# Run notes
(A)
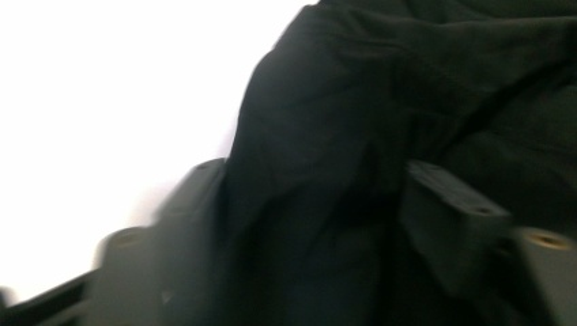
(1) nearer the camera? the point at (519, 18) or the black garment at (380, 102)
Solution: the black garment at (380, 102)
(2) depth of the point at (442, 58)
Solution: 14.1 cm
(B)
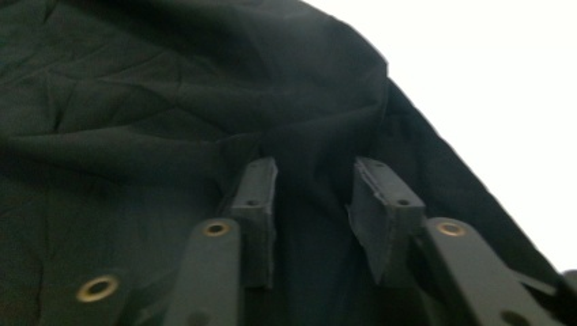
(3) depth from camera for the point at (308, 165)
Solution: 11.6 cm
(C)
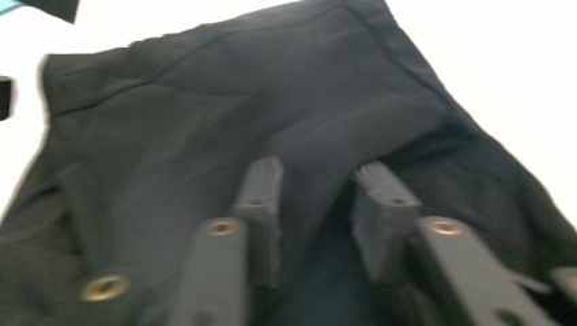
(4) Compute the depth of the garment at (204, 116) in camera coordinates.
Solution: 14.6 cm
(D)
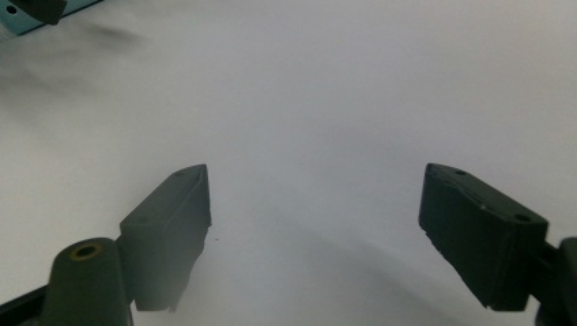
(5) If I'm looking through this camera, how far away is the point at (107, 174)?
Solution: 17.9 cm
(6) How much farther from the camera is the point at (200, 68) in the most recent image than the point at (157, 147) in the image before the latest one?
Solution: 9.8 cm
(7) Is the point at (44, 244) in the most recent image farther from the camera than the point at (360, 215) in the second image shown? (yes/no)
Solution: yes
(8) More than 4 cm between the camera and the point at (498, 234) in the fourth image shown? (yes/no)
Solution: yes
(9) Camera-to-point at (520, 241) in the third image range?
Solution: 9.6 cm
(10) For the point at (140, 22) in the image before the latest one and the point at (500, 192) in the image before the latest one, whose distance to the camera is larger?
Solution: the point at (140, 22) in the image before the latest one
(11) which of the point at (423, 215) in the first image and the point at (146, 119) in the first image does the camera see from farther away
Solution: the point at (146, 119) in the first image
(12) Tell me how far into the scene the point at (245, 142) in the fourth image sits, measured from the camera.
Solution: 18.2 cm
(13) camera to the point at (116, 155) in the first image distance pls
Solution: 11.4 cm
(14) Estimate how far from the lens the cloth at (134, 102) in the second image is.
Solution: 14.6 cm
